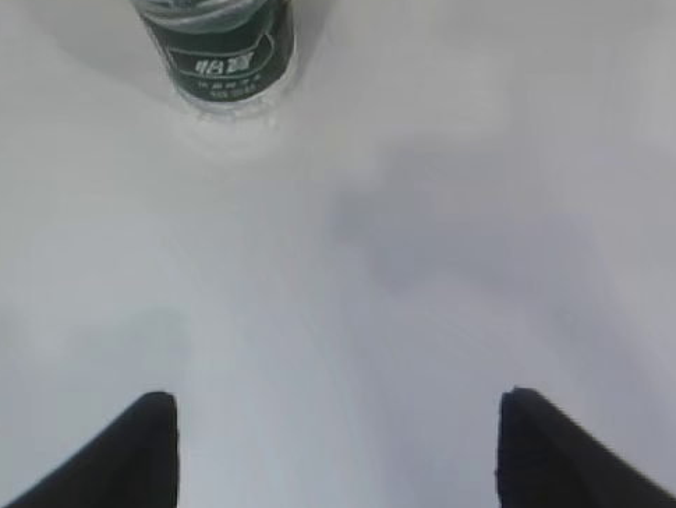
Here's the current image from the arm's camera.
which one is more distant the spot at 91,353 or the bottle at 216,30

spot at 91,353

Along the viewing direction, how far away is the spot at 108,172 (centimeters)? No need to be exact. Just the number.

32

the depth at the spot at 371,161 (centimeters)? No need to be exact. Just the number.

32

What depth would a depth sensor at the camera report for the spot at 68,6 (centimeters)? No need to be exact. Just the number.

34

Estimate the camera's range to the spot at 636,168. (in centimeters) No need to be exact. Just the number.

32

